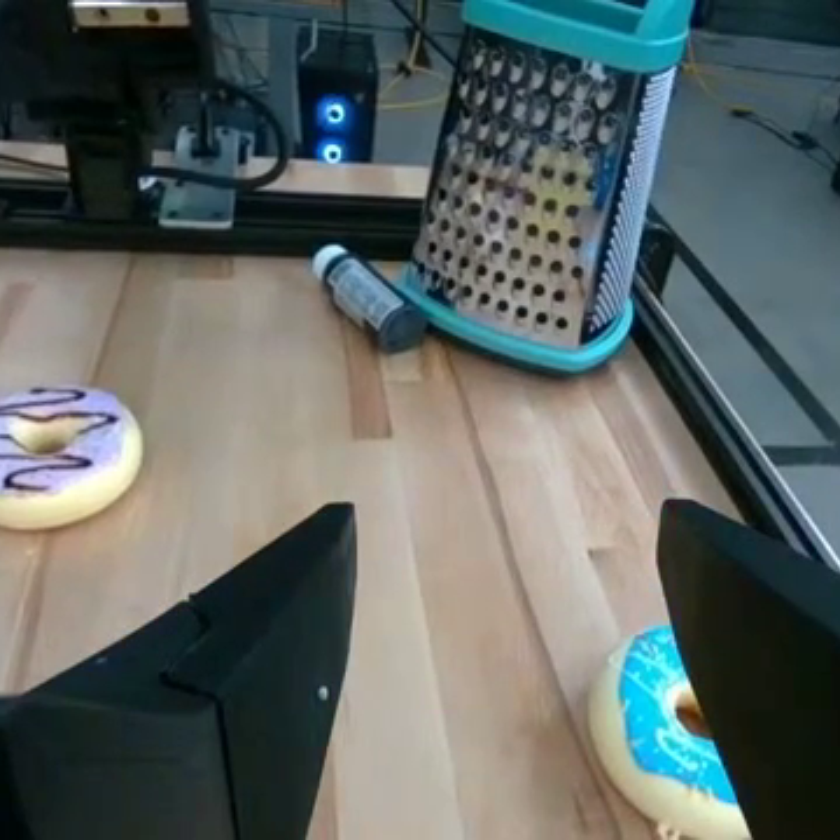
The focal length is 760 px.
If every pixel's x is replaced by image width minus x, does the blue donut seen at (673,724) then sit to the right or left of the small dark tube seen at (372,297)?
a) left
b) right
a) left
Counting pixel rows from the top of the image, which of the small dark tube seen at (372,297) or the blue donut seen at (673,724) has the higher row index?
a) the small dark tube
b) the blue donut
b) the blue donut
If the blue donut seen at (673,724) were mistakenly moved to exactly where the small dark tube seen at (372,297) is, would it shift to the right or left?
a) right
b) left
b) left
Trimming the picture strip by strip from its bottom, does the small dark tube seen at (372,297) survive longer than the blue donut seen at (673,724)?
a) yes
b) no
a) yes
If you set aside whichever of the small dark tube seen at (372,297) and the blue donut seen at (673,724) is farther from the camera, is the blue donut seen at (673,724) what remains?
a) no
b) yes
b) yes
